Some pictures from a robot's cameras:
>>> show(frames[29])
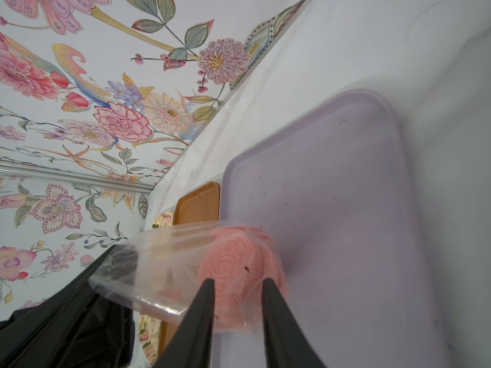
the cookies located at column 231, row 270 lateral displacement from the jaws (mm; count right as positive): -4
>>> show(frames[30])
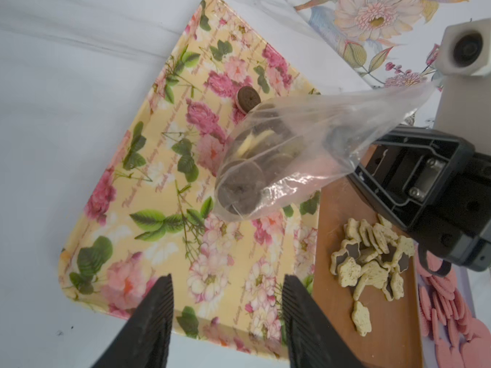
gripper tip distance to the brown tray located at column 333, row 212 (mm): 254
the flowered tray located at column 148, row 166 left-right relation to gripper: left
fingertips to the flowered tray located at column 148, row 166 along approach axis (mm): 106
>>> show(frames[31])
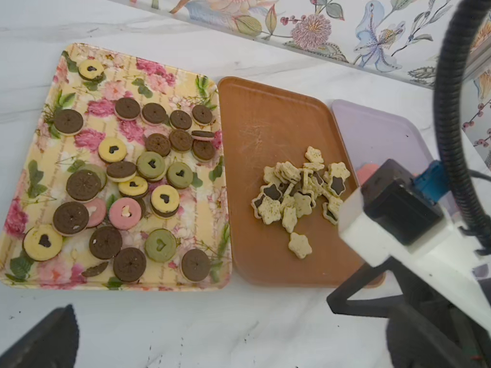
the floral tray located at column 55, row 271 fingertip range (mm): 257
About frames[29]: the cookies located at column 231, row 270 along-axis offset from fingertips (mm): 10
